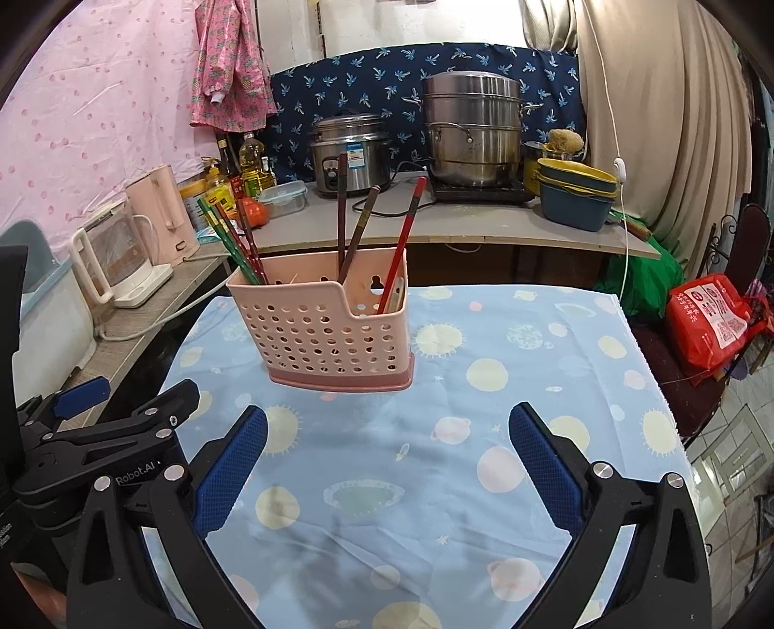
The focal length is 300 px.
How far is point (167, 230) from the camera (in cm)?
53.0
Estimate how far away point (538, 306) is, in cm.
42.8
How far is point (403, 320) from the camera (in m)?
0.287
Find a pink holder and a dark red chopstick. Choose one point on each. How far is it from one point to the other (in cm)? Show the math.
Pink holder: at (310, 339), depth ≈ 30.3 cm
Dark red chopstick: at (423, 180), depth ≈ 26.3 cm
Difference in the image plane ≈ 19.2 cm
Depth difference = 30.3 - 26.3 = 4.0 cm
Total distance = √(difference in the image plane² + depth difference²) = √(19.2² + 4.0²) = 19.6 cm
